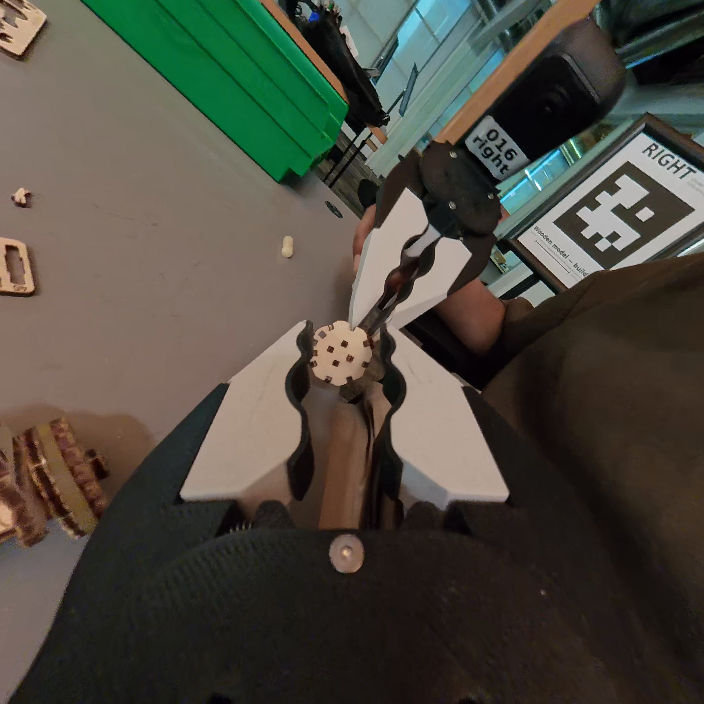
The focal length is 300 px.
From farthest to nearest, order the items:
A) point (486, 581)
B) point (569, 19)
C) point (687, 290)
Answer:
point (569, 19) → point (687, 290) → point (486, 581)

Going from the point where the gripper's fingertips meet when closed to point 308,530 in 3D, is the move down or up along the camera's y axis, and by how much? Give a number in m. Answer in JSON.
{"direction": "down", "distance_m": 0.047}

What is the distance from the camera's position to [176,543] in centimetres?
5.5

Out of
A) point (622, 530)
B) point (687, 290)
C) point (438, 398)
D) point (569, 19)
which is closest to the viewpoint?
point (438, 398)

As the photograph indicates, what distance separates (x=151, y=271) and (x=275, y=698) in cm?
18.8

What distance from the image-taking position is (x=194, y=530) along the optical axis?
0.057 m

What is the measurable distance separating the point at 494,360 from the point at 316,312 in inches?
10.57

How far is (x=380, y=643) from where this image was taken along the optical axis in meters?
0.041

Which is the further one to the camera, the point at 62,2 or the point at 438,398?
the point at 62,2

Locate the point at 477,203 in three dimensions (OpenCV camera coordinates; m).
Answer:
(0.089, -0.105, 0.210)

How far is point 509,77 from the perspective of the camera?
2016 millimetres

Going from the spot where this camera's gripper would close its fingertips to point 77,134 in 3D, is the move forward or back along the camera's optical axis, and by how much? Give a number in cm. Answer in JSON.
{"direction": "forward", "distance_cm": 3.1}

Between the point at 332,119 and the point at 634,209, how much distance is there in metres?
0.589

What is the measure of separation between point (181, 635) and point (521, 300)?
465 millimetres

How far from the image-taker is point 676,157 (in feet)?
1.752

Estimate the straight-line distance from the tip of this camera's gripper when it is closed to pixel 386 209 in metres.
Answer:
0.082

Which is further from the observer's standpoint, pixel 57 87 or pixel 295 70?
pixel 295 70

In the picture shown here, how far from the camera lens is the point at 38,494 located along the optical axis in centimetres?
7.2

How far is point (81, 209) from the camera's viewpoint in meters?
0.157

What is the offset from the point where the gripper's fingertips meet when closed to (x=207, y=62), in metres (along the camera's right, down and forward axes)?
(-0.144, -0.275, 0.143)

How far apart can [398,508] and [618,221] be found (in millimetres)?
709

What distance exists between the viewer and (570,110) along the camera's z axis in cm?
15.2

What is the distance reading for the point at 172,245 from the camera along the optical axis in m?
0.187

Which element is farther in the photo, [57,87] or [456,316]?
[456,316]

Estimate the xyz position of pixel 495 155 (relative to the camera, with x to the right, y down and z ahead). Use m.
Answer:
(0.098, -0.133, 0.200)

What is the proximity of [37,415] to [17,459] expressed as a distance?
1.45 inches

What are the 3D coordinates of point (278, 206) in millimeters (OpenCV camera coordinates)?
(-81, -161, 328)
